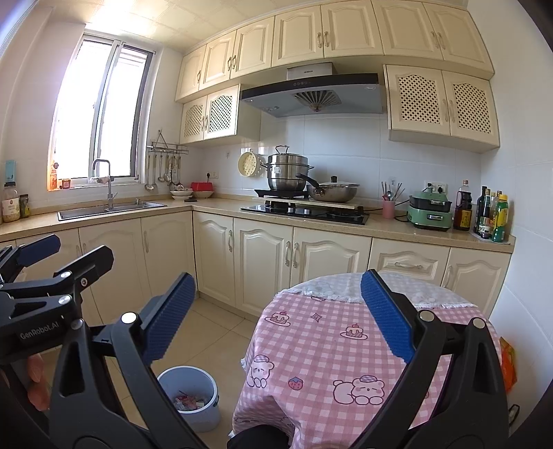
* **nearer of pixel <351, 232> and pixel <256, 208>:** pixel <351, 232>
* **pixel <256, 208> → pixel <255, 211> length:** 0.10 meters
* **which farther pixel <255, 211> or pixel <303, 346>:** pixel <255, 211>
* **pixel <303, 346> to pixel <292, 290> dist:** 0.21 meters
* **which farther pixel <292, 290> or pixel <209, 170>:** pixel <209, 170>
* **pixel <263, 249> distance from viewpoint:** 1.22 meters
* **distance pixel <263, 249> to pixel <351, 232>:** 0.51 meters
